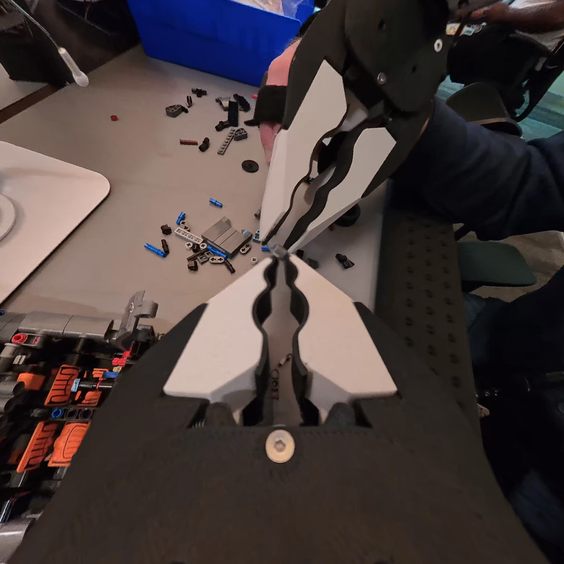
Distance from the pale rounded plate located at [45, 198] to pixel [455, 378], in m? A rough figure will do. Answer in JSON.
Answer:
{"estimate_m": 0.45}
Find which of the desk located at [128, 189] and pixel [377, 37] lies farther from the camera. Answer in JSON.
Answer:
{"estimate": "desk located at [128, 189]"}
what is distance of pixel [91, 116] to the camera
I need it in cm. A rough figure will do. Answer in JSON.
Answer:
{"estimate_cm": 33}
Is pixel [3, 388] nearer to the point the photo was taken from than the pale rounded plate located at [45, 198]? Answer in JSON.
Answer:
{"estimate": true}
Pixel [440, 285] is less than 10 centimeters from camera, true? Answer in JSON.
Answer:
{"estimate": false}
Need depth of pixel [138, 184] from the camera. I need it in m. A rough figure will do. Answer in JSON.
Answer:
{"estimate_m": 0.29}
